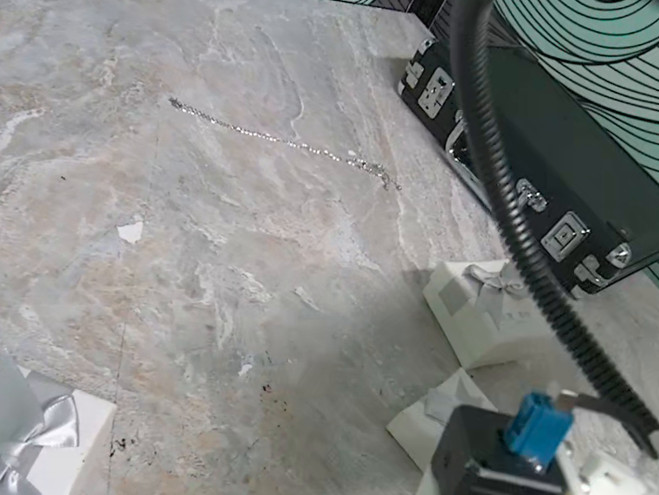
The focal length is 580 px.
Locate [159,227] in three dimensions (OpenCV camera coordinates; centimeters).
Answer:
(-11.1, -1.0, 38.0)

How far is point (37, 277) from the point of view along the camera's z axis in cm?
31.5

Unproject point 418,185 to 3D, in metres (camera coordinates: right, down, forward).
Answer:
(0.083, -0.051, 0.566)

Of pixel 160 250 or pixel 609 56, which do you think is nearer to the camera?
pixel 160 250

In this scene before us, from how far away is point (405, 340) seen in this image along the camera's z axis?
41.4 centimetres

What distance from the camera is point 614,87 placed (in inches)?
29.46

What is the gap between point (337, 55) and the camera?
2.176 feet

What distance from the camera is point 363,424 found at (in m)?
0.348

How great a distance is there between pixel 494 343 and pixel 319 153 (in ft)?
0.717

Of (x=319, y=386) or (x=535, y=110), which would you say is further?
(x=535, y=110)

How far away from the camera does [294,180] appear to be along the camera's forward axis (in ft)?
1.572

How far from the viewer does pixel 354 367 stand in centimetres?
37.5

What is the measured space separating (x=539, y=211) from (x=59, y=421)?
469 millimetres

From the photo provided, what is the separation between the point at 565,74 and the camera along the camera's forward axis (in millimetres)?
788

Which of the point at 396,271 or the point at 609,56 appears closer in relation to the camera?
the point at 396,271

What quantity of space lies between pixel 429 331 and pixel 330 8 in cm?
44.4

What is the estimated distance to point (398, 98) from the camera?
2.187 feet

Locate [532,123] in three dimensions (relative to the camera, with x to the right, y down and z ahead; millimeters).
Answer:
(199, -109, 606)

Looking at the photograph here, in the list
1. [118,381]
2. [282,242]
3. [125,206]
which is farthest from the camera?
[282,242]

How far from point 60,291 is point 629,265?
1.594 feet

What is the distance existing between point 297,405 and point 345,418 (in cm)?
3.2

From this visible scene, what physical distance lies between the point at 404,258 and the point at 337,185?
0.082m

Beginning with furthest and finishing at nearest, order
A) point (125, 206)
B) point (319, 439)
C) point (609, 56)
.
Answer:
point (609, 56)
point (125, 206)
point (319, 439)
